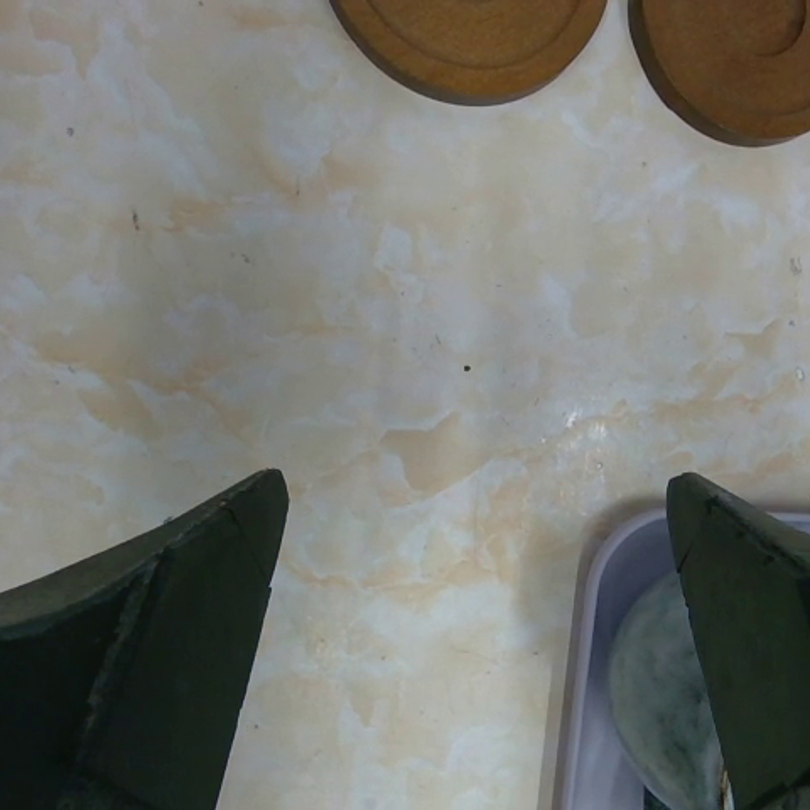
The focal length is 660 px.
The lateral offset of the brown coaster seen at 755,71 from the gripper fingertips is 4.4 inches to the right.
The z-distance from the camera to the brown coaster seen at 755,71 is 10.5 inches.
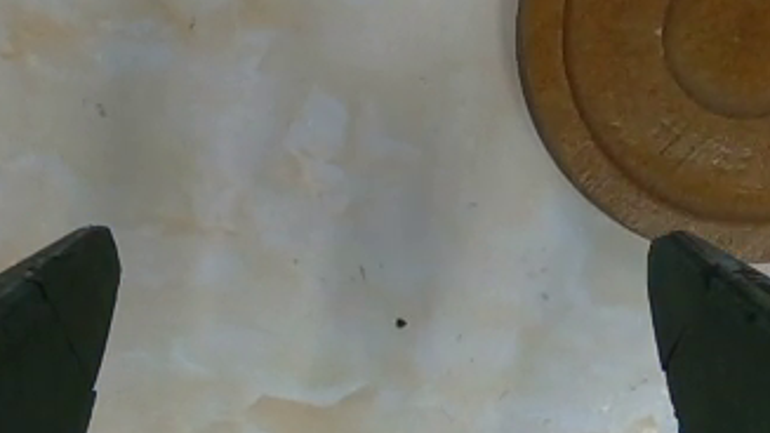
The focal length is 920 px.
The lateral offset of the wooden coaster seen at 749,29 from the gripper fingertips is 3.5 inches to the right.
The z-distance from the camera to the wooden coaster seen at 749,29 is 8.8 inches.
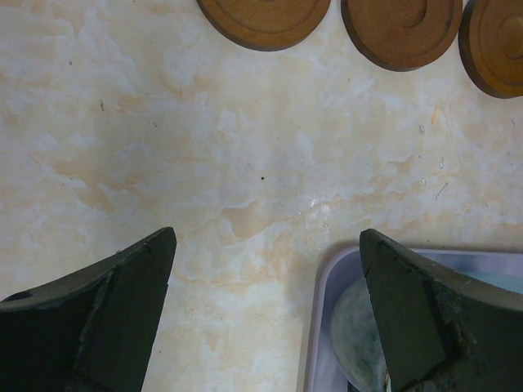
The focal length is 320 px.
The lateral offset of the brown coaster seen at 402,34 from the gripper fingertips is 4.4 inches to the right.
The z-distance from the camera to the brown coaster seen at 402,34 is 10.5 inches.
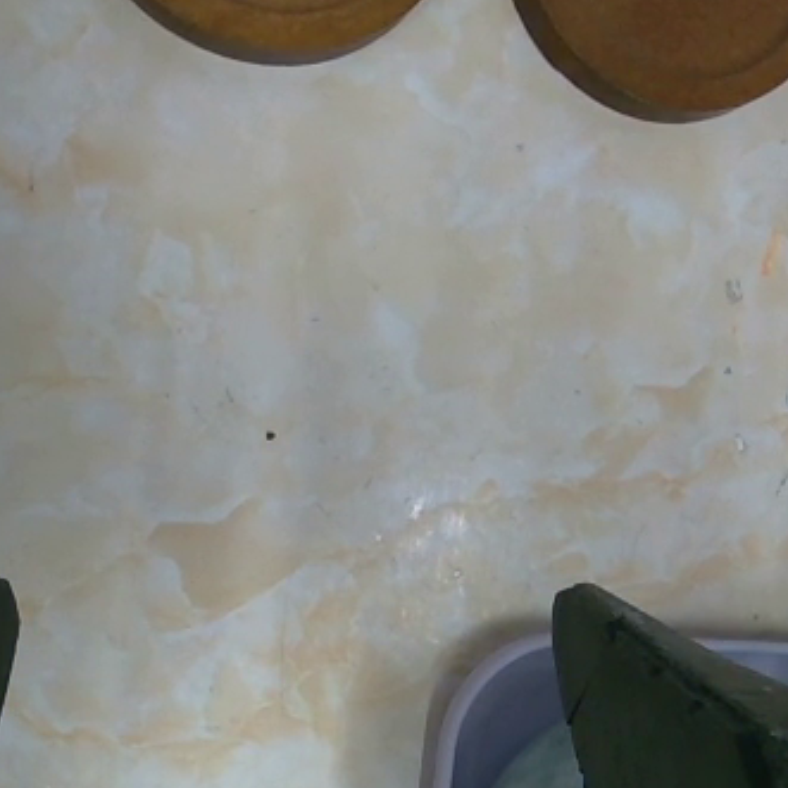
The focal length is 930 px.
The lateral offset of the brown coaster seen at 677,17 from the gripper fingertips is 4.4 inches to the right.
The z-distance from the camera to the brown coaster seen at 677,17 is 10.5 inches.
